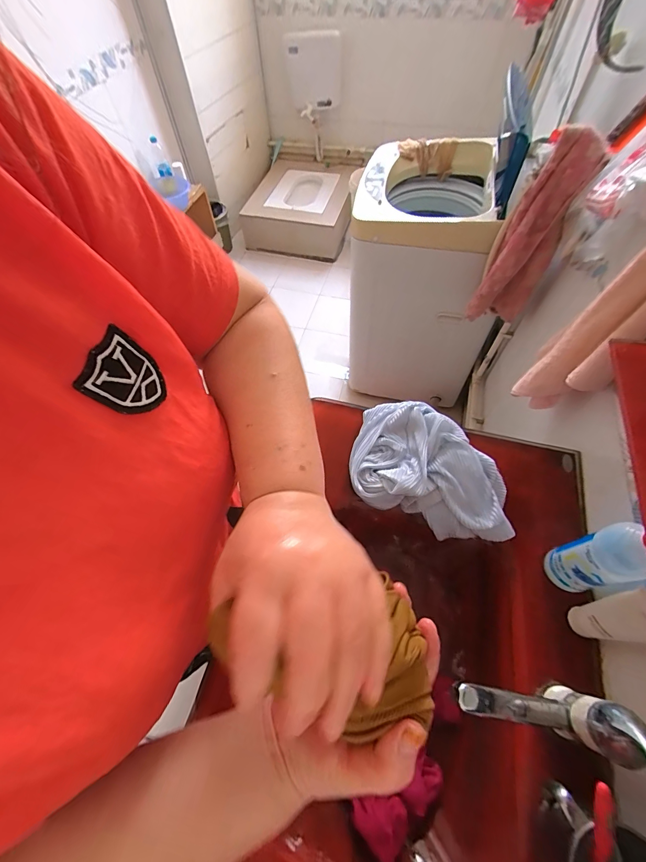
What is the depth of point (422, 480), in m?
0.549
